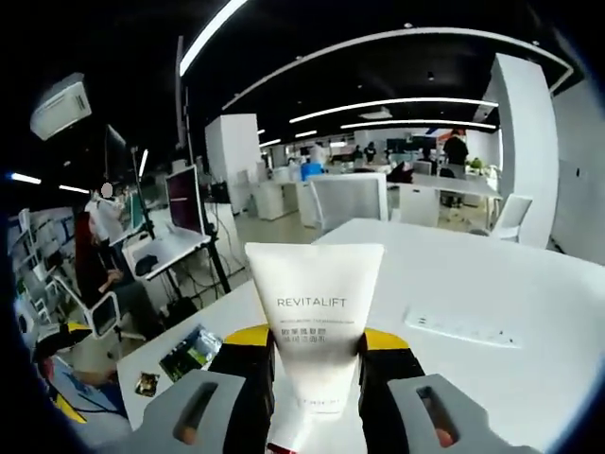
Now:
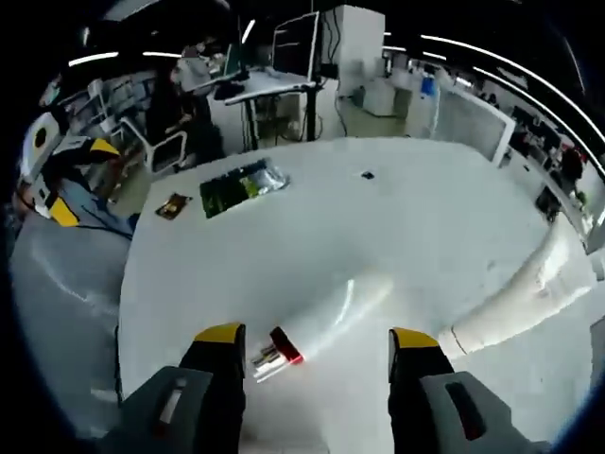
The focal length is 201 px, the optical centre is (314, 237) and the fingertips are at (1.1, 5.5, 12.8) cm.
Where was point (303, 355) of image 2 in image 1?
[293, 450]
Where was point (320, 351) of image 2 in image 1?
[303, 445]
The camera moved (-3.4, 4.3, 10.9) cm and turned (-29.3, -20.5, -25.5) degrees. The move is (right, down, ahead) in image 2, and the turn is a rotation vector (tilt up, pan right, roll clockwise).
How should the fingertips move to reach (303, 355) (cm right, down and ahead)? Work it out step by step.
Same point in image 1: (293, 450)
Lens distortion: too large to triangulate
Estimated depth ≈ 14.4 cm
Right of the camera ≈ -0.9 cm
Down from the camera ≈ 9.7 cm
Offset = (right, down, depth) - fingertips = (-0.9, 9.7, 14.4) - (1.1, 5.5, 12.8) = (-2.0, 4.2, 1.6) cm
Between the fingers? no
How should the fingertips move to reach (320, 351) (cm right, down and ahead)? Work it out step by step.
Same point in image 1: (303, 445)
Lens distortion: too large to triangulate
Estimated depth ≈ 17.5 cm
Right of the camera ≈ 0.6 cm
Down from the camera ≈ 11.2 cm
Offset = (right, down, depth) - fingertips = (0.6, 11.2, 17.5) - (1.1, 5.5, 12.8) = (-0.5, 5.7, 4.7) cm
Between the fingers? no
